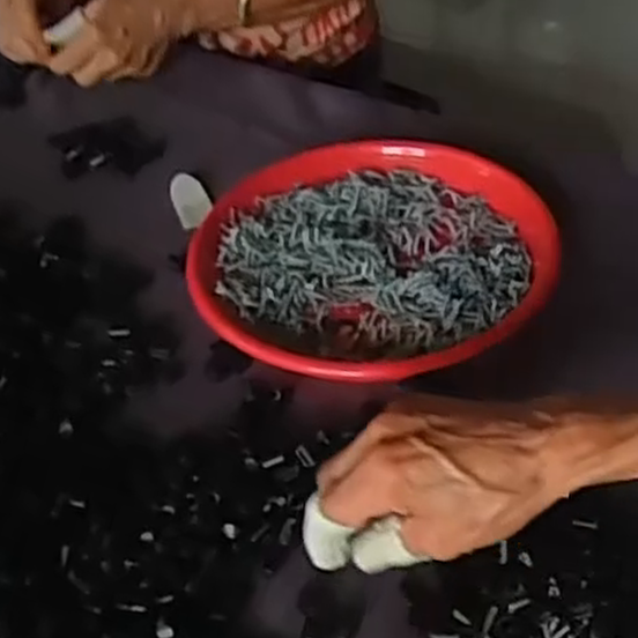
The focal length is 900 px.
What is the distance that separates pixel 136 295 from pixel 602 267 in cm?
30.9

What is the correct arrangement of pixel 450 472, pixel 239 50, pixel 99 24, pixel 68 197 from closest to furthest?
1. pixel 450 472
2. pixel 68 197
3. pixel 99 24
4. pixel 239 50

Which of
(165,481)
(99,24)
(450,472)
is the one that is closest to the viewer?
(450,472)

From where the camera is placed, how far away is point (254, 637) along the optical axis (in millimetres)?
426

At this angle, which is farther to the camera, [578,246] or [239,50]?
[239,50]

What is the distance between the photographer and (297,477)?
0.483 metres

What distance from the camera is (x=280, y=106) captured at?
31.97 inches

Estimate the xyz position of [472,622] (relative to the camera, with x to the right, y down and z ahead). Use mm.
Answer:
(72, 143, 415)

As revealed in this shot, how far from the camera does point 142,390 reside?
558mm

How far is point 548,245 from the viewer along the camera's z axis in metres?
0.580

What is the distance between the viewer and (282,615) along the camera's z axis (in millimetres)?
433

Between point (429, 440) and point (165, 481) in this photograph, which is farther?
point (165, 481)

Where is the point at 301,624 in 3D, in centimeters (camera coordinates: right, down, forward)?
(-0.8, 14.6, 42.9)

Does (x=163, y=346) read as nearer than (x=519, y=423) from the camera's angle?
No

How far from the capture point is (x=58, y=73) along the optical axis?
2.755 feet

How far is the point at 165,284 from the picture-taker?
62.8 centimetres

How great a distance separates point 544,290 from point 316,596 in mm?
243

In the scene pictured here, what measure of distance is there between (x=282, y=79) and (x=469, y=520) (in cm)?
54.2

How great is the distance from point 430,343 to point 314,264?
0.348 feet

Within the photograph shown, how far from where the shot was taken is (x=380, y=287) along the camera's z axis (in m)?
0.587

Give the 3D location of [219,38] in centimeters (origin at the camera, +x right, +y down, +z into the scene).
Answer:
(-9.3, -26.5, 88.3)

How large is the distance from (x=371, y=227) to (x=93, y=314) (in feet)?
0.646

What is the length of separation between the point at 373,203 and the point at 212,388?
7.67 inches
